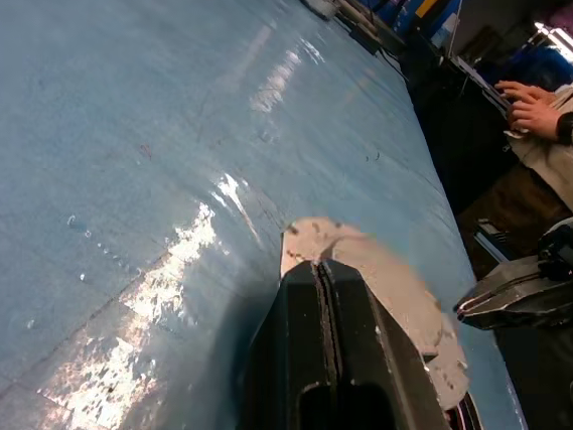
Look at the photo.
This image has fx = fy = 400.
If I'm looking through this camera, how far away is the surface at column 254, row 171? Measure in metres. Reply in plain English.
That's 0.237 m.

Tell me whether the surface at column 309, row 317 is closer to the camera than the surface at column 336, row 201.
Yes

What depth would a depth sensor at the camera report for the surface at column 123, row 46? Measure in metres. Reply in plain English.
It's roughly 0.237 m from the lens.

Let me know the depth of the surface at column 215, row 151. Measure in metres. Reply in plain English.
Looks like 0.225 m.

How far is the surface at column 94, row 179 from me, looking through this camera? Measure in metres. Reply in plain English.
I'd say 0.158 m.

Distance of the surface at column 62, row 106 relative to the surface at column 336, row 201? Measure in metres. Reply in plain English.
Best guess: 0.175 m.

